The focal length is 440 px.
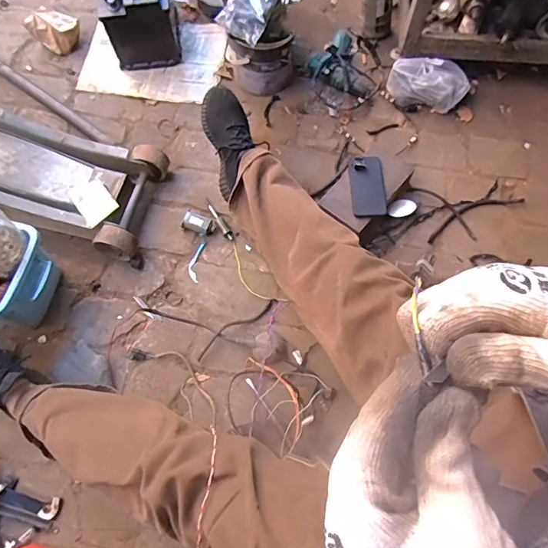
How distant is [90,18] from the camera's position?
3.884 ft

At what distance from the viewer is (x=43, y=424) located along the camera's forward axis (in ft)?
2.39

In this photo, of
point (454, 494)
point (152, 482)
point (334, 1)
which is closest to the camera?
point (454, 494)

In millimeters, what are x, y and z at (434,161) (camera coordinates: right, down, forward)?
(395, -277, 1088)

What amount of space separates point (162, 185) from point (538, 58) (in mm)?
941

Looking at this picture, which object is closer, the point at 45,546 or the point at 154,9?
the point at 45,546

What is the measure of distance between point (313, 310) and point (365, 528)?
538 mm

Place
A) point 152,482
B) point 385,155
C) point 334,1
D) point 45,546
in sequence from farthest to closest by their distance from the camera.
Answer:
point 334,1
point 385,155
point 45,546
point 152,482

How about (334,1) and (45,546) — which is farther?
(334,1)

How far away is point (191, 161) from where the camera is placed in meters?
1.08

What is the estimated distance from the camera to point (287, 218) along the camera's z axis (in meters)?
0.81

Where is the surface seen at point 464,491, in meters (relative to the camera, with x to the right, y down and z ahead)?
(0.079, 0.091, 0.183)

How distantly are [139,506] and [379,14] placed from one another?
3.884ft

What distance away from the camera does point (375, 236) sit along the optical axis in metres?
1.02

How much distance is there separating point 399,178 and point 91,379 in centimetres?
79.2

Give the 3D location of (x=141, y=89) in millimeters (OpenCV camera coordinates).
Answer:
(-339, -472, 1141)

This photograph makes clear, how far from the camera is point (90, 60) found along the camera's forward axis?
1.15 metres

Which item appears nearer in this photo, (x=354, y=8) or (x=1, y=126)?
(x=1, y=126)

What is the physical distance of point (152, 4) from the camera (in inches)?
39.86

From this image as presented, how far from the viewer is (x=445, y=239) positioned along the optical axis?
1012 millimetres

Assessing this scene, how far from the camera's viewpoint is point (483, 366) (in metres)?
0.20

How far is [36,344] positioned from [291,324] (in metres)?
0.54

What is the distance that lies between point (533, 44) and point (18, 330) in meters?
1.32
